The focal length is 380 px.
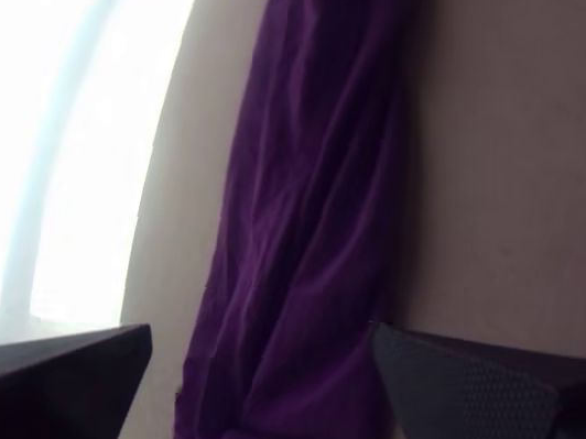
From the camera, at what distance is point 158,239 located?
433 millimetres

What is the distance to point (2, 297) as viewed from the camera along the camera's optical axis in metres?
0.48

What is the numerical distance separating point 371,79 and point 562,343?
165 mm

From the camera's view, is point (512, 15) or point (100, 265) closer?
point (512, 15)

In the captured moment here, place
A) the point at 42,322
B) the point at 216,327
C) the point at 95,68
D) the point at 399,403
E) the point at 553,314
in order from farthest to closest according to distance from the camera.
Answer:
the point at 95,68, the point at 42,322, the point at 216,327, the point at 553,314, the point at 399,403

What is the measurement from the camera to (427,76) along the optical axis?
0.19 meters

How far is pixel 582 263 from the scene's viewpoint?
0.12 m

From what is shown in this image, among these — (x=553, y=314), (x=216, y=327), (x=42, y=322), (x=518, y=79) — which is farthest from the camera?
(x=42, y=322)

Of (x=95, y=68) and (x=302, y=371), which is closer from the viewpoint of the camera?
(x=302, y=371)

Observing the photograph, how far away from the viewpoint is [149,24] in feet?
2.29

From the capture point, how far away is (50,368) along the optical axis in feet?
0.18

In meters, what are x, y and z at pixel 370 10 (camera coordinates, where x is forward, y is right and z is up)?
(0.214, 0.052, 0.134)

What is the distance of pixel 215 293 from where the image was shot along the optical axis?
28.5 centimetres

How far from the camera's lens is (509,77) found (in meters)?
0.16

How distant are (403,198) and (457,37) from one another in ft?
0.32

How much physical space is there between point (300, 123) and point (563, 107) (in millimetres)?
151

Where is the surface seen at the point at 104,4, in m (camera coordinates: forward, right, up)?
(0.635, -0.383, 0.461)

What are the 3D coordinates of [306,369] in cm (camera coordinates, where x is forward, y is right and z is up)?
(19.1, 0.8, -7.9)

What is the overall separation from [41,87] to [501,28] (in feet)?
2.31

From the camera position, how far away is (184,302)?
34.6cm

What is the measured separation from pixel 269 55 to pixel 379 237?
0.651 ft

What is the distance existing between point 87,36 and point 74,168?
279mm

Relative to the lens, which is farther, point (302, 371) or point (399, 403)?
point (302, 371)
